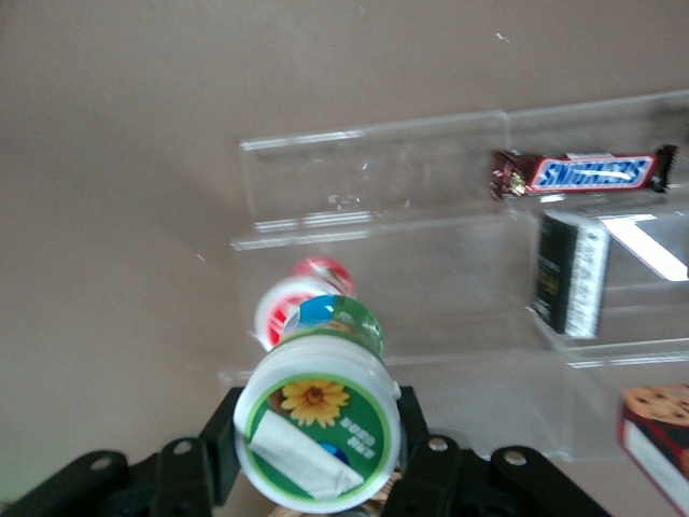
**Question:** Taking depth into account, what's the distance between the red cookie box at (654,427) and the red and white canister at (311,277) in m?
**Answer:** 0.21

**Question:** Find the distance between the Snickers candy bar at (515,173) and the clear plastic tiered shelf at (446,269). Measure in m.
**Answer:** 0.11

